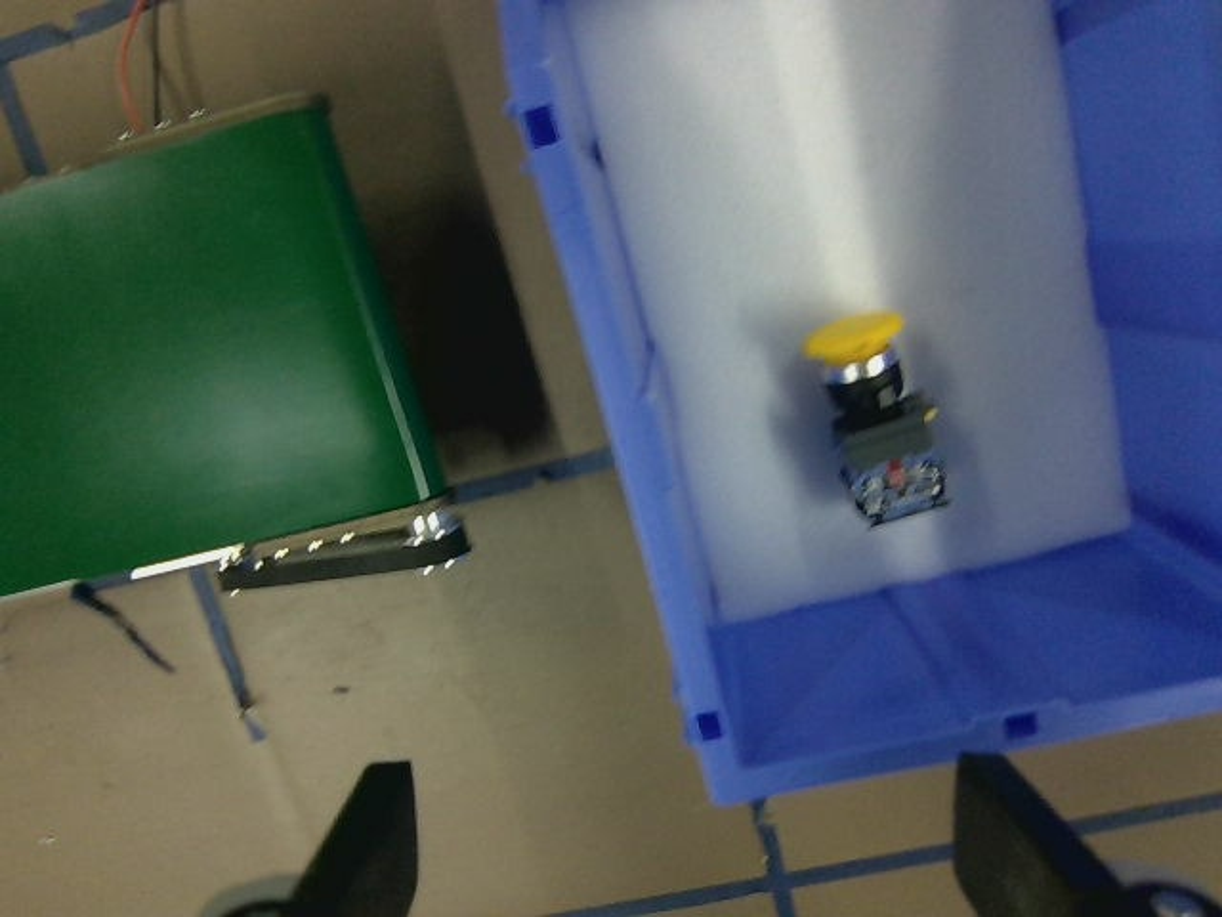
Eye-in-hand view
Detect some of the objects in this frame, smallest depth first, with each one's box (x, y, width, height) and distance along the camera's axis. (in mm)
- blue plastic bin: [502, 0, 720, 804], 314 mm
- green conveyor belt: [0, 97, 445, 499], 337 mm
- white foam sheet: [565, 0, 563, 619], 345 mm

